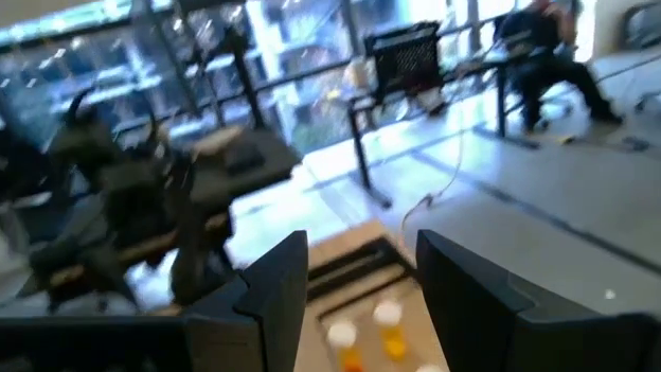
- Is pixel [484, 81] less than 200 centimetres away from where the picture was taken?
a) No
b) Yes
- a
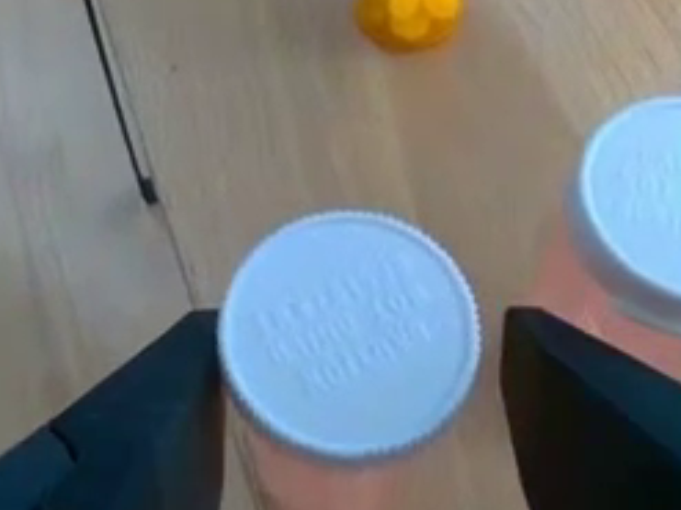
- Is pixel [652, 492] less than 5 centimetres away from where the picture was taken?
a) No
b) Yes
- a
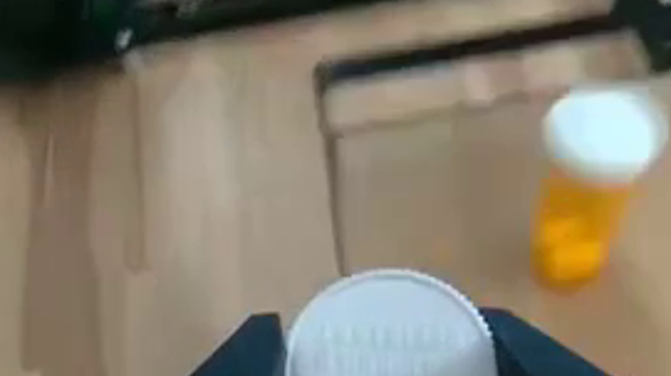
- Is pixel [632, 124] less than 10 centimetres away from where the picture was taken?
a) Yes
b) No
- b
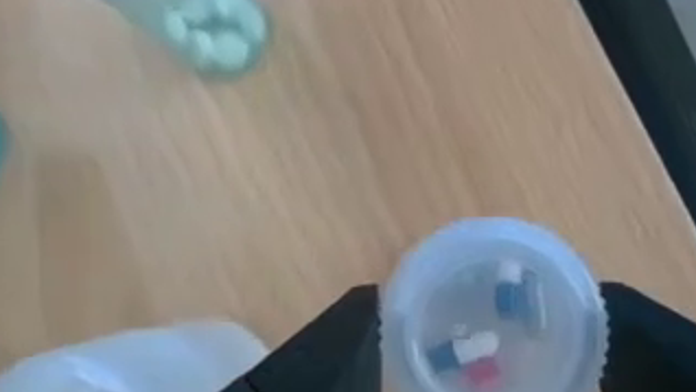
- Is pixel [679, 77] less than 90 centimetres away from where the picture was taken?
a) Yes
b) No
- a
